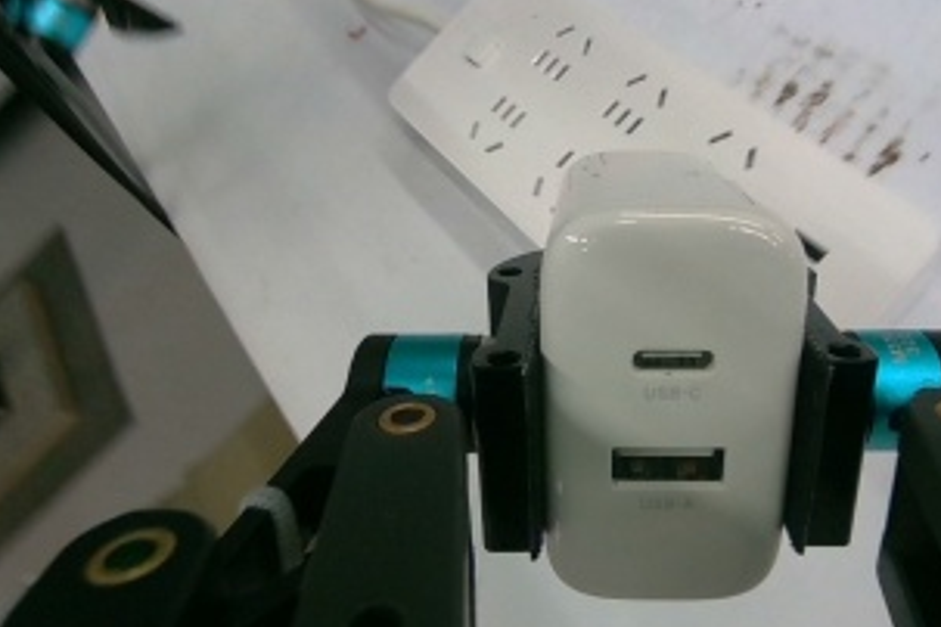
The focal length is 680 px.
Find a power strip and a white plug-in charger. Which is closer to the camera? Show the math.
Power strip: pixel (538, 88), depth ~ 26.5 cm
White plug-in charger: pixel (672, 293), depth ~ 7.7 cm
Depths: 7.7 < 26.5
Closer to the camera: white plug-in charger
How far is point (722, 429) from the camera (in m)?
0.082
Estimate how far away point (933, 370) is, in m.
0.084
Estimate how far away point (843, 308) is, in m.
0.196
